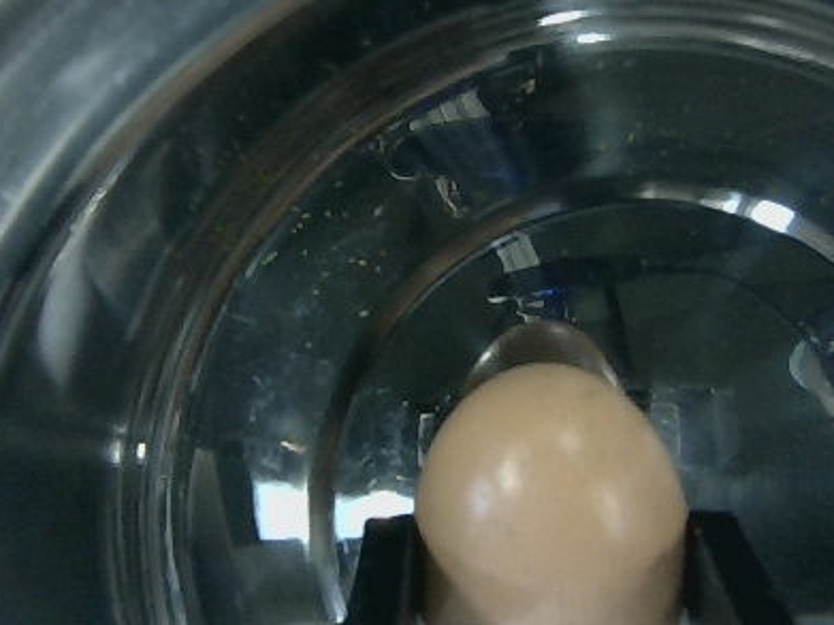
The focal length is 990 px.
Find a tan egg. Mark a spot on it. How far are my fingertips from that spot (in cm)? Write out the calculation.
Where the fingertips would meet: pixel (547, 573), depth ≈ 16.0 cm
Tan egg: pixel (549, 538), depth ≈ 13.3 cm
Forward = object depth − fingertip depth = 13.3 − 16.0 = -2.7 cm
Right of the fingertips ≈ -0.2 cm
Down from the fingertips ≈ -1.5 cm
Distance = √(forward² + right² + down²) = √((-2.7)² + (-0.2)² + (-1.5)²) = 3.1 cm
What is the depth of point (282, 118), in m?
0.159
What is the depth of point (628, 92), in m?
0.185
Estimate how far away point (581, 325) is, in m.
0.199
